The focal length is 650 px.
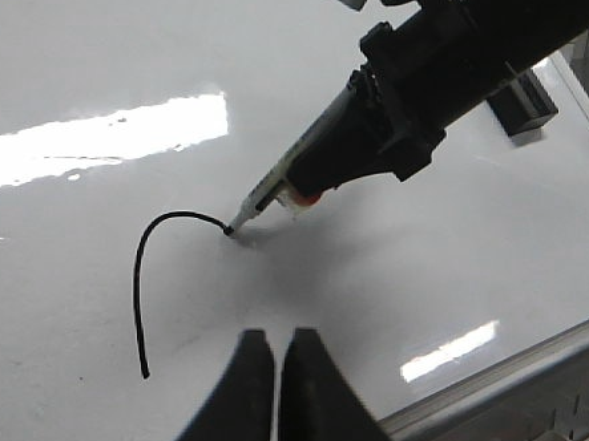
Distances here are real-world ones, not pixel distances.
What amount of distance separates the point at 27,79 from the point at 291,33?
8.48 inches

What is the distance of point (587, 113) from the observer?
67.3cm

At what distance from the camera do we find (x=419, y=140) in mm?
332

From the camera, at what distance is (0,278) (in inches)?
13.93

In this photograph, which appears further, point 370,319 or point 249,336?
point 370,319

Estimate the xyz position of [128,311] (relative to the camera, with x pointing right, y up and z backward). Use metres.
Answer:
(-0.096, -0.052, -0.380)

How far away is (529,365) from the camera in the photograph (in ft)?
1.644

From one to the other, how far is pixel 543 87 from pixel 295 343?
57.2cm

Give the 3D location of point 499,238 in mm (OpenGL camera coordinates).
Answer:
(167, -14, -543)

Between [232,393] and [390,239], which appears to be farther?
[390,239]

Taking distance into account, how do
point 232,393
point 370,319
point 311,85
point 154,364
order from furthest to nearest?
point 311,85, point 370,319, point 154,364, point 232,393

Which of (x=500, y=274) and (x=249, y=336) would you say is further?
(x=500, y=274)

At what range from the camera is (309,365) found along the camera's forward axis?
98 mm

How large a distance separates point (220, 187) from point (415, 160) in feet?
0.507

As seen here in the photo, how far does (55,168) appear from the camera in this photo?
39.1cm

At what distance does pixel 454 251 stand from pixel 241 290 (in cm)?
18.6

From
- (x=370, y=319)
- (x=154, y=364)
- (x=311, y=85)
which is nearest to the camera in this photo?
(x=154, y=364)

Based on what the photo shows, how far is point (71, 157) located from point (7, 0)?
11.8 cm

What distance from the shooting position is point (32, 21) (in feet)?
1.390

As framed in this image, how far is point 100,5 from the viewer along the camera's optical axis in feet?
1.490

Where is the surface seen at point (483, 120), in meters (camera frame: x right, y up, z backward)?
(0.171, 0.091, -0.596)

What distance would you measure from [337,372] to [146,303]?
0.305 metres

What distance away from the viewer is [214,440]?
0.258 feet
